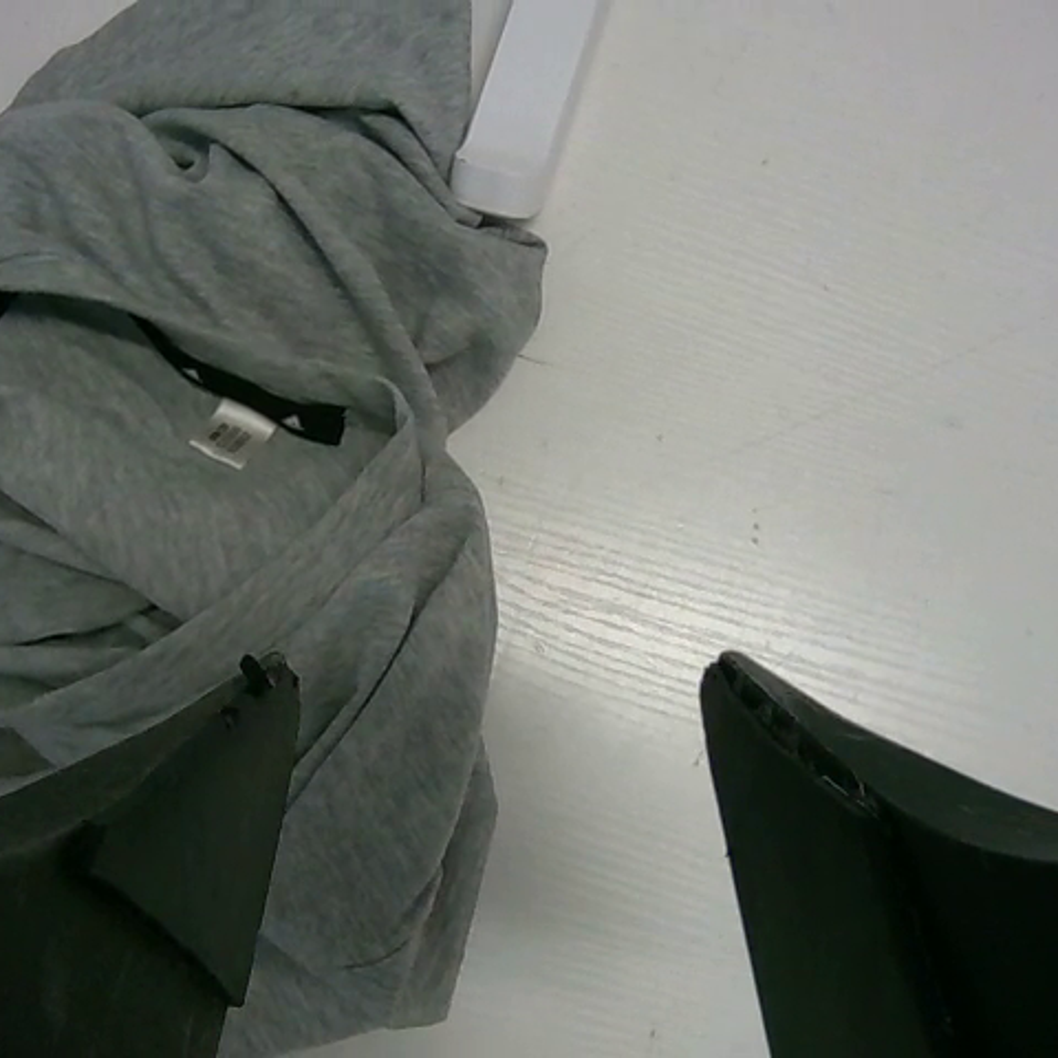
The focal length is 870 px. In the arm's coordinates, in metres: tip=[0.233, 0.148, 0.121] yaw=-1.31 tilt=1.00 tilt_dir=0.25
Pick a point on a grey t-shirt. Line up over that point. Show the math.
Grey t-shirt: at (29, 571)
Going straight down, the gripper lands at: (494, 672)
Error right in the picture ≈ -0.119 m
Error up in the picture ≈ 0.027 m
Picture right, in the arm's axes = (cos(yaw), sin(yaw)) = (cos(-1.31), sin(-1.31)) = (0.258, -0.966)
Picture up, in the arm's axes = (-sin(yaw), cos(yaw)) = (0.966, 0.258)
Move = error right · picture right + error up · picture up = -0.119 · (0.258, -0.966) + 0.027 · (0.966, 0.258) = (-0.005, 0.122) m
Goal = tip + move = (0.233, 0.148) + (-0.005, 0.122) = (0.228, 0.270) m
Length of the move = √((-0.005)² + 0.122²) = 0.122 m
Lined up before the move (within 0.02 m)? 0.122 ≥ 0.02, so no
